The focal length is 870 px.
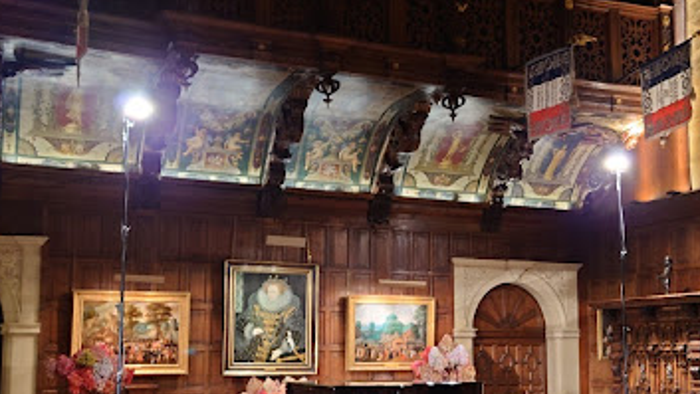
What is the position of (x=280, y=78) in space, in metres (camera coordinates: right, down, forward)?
(-0.67, -1.17, 8.75)

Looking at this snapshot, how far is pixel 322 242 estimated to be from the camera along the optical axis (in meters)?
9.81

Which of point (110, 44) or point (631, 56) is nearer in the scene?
point (110, 44)

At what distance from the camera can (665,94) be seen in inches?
314

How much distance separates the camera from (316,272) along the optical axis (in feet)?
31.5

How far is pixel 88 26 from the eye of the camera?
286 inches

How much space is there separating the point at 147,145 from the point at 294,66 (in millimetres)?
1772

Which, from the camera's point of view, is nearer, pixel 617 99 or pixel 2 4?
pixel 2 4

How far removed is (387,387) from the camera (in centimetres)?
691

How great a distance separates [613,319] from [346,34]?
178 inches

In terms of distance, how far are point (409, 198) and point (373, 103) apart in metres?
1.29

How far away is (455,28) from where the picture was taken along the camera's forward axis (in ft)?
28.7

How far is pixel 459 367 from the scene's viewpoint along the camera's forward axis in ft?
31.4

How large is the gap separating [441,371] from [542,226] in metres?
2.49

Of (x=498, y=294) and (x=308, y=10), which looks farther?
(x=498, y=294)

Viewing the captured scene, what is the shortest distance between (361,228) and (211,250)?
1.75 meters

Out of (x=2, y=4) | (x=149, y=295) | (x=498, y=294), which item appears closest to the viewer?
(x=2, y=4)

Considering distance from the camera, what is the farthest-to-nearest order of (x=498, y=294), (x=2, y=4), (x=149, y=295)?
(x=498, y=294)
(x=149, y=295)
(x=2, y=4)

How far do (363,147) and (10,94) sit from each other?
12.0ft

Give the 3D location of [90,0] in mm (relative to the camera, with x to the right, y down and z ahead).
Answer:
(-2247, -1698, 7888)

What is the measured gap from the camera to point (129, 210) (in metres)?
9.09

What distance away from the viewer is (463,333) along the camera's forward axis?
33.3 ft

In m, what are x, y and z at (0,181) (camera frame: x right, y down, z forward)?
(-3.32, -0.14, 8.59)
